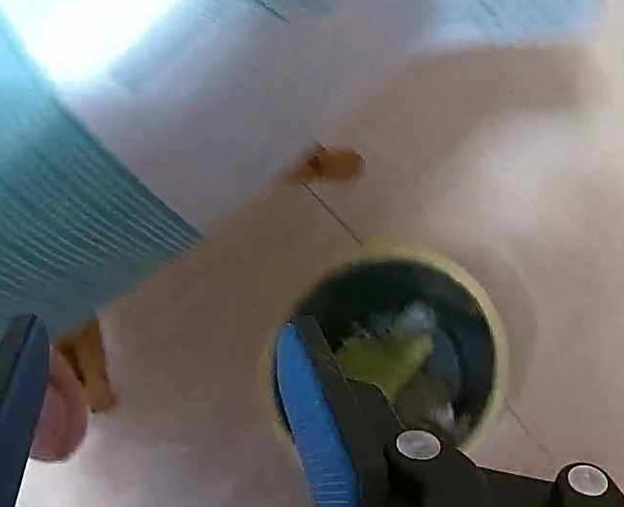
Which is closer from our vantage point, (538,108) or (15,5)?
(15,5)

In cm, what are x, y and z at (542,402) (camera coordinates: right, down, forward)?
(32.1, 20.4, 75.3)

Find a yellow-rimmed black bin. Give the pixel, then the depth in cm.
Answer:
[494, 346], 55.2 cm

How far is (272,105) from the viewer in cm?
23.3

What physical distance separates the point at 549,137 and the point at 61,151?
0.810 m

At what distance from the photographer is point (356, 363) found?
0.722 meters

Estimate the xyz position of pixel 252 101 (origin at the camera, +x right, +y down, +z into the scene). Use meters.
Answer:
(-0.022, -0.058, 0.222)

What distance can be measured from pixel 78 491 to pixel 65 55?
844 millimetres

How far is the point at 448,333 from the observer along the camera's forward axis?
725 mm

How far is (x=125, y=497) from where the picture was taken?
2.748 ft

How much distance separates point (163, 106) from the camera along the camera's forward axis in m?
0.196

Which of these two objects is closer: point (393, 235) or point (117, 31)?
point (117, 31)

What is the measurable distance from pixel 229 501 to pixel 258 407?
0.483 feet

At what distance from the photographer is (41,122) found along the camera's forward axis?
0.186 meters

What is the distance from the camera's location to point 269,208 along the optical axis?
0.923 meters

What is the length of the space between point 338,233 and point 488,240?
22.4cm

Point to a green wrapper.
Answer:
(388, 356)

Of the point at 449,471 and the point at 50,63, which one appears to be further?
the point at 50,63

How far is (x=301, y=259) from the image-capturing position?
89.2cm
